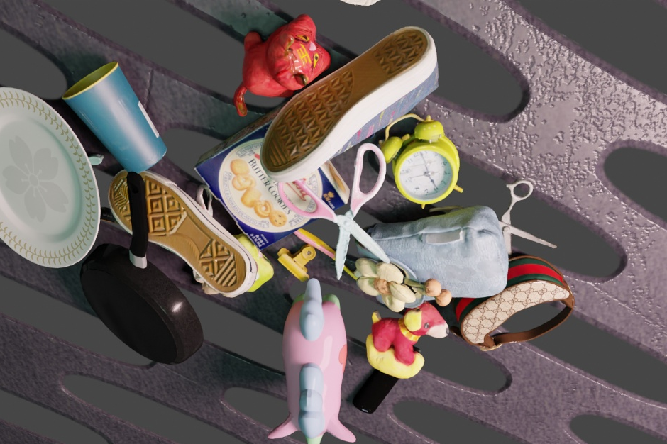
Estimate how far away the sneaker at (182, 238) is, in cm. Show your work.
Opposite edges: (112, 181), (256, 279)
Physical size parallel to the image plane ≈ 23.1 cm
Apparent size = √((256 - 112)² + (279 - 181)²) = 174 px
Focal length ≈ 650 px
Distance from the camera = focal length · physical size / apparent size = 650 · 23.1 / 174 = 86.3 cm
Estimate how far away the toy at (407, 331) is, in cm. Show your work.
Opposite edges: (367, 335), (447, 335)
Physical size parallel to the image plane ≈ 11.5 cm
Apparent size = 447 - 367 = 80 px
Distance from the camera = focal length · physical size / apparent size = 650 · 11.5 / 80 = 93.4 cm
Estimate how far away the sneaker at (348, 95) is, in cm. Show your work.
Opposite edges: (261, 162), (436, 47)
Physical size parallel to the image plane ≈ 24.2 cm
Apparent size = √((436 - 261)² + (162 - 47)²) = 209 px
Distance from the camera = focal length · physical size / apparent size = 650 · 24.2 / 209 = 75.3 cm
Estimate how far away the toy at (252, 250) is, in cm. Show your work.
Opposite edges: (205, 293), (257, 247)
Physical size parallel to the image plane ≈ 9.8 cm
Apparent size = √((257 - 205)² + (293 - 247)²) = 69 px
Distance from the camera = focal length · physical size / apparent size = 650 · 9.8 / 69 = 92.3 cm
